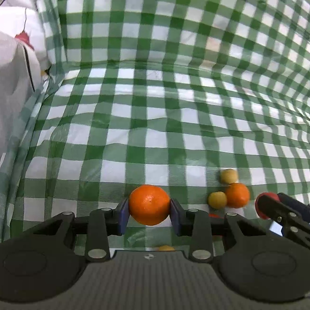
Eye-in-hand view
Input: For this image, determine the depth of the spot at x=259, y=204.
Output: 15.5 cm
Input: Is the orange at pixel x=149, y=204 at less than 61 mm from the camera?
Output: no
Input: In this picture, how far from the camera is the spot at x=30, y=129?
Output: 23.6 cm
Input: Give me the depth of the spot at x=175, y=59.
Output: 35.7 cm
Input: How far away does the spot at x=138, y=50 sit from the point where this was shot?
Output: 33.6 cm
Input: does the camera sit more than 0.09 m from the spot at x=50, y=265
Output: no
